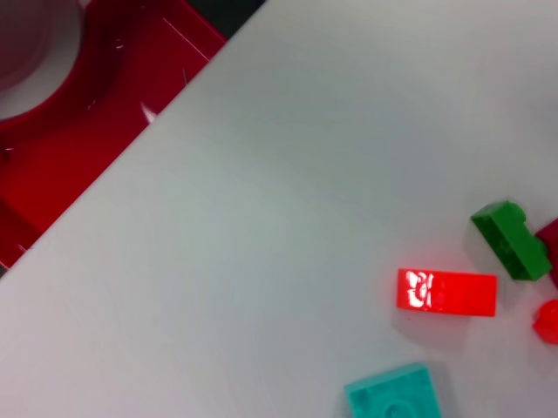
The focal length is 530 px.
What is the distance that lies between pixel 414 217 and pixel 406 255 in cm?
1.6

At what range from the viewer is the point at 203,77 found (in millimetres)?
206

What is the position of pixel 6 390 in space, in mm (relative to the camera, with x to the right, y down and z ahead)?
(-99, 64, 190)

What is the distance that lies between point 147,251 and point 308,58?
3.87 inches

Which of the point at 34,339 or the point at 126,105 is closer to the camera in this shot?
the point at 34,339

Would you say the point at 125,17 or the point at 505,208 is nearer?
the point at 505,208

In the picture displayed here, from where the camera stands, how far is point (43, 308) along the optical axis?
193 millimetres

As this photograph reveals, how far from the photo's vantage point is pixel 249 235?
0.203m

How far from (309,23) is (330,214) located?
3.04 inches

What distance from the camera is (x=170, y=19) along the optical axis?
680 mm

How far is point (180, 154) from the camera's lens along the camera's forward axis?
0.666ft

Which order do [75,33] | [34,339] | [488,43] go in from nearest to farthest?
[34,339]
[488,43]
[75,33]

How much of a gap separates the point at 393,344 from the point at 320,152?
0.263 feet

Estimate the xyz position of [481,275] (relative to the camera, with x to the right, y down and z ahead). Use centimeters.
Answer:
(7.3, 2.4, 19.6)

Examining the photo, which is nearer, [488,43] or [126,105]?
[488,43]

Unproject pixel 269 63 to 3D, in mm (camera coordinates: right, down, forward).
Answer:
(-6, -59, 210)

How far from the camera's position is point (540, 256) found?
7.84 inches

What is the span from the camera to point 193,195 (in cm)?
20.2

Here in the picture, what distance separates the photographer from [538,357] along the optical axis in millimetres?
212

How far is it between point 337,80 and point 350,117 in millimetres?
16

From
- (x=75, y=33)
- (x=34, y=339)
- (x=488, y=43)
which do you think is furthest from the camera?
(x=75, y=33)

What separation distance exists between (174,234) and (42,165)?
0.527 metres

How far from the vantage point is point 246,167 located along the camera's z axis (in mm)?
205
